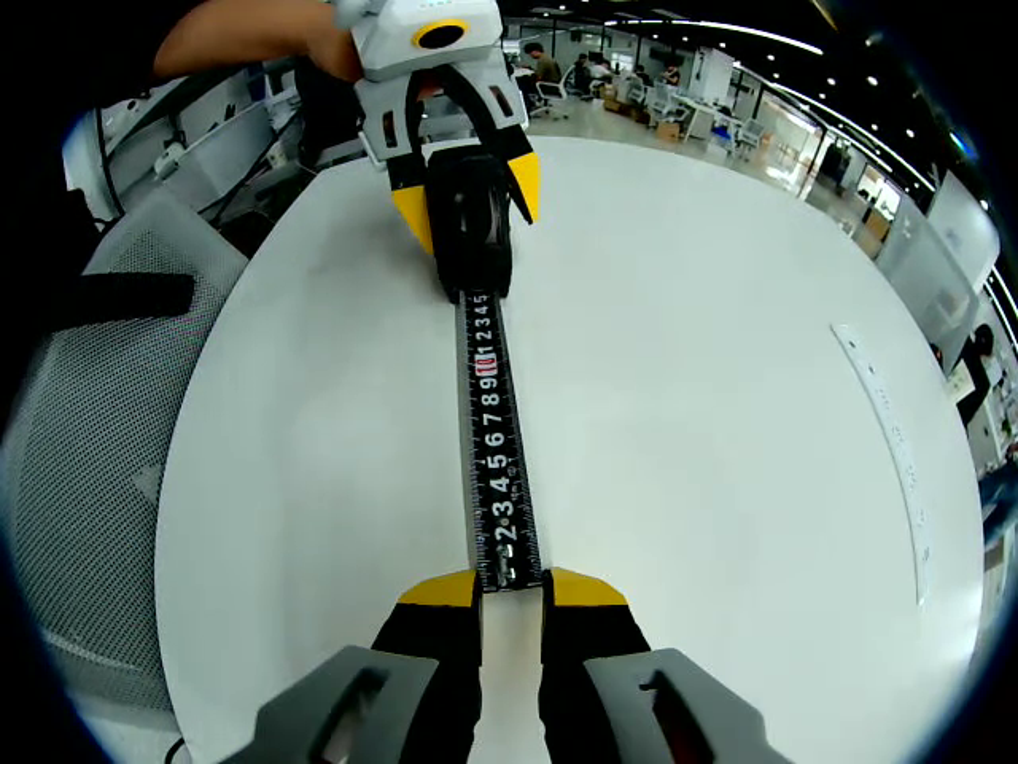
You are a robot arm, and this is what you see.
lens-to-black numbered blade at 500,489 distance (cm) = 13
the black numbered blade at 500,489 physical width (cm) = 2
